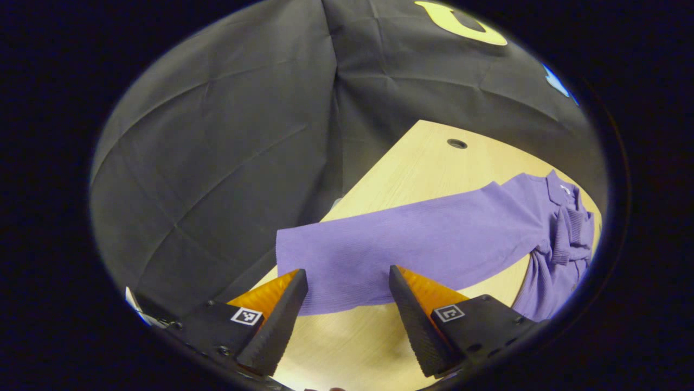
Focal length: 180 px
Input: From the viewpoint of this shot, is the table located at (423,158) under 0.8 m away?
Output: Yep.
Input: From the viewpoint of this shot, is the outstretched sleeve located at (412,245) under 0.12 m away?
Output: Nope.
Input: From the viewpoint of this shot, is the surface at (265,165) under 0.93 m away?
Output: Yep.
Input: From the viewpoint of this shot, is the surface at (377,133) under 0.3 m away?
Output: Nope.
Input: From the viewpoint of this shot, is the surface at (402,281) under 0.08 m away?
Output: Nope.
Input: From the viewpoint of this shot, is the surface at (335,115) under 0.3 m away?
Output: Nope.
